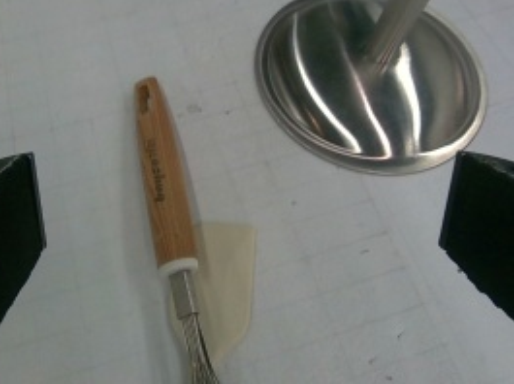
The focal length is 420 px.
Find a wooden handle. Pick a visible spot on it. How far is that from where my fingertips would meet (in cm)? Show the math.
Where the fingertips would meet: pixel (229, 175), depth ≈ 11.2 cm
Wooden handle: pixel (163, 175), depth ≈ 21.9 cm
Ahead = object depth − fingertip depth = 21.9 − 11.2 = 10.7 cm
Right of the fingertips ≈ -2.5 cm
Down from the fingertips ≈ 0.6 cm
Distance = √(ahead² + right² + down²) = √(10.7² + (-2.5)² + 0.6²) = 11.0 cm
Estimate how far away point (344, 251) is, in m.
0.224
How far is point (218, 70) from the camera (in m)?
0.278
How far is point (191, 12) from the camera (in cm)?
30.1
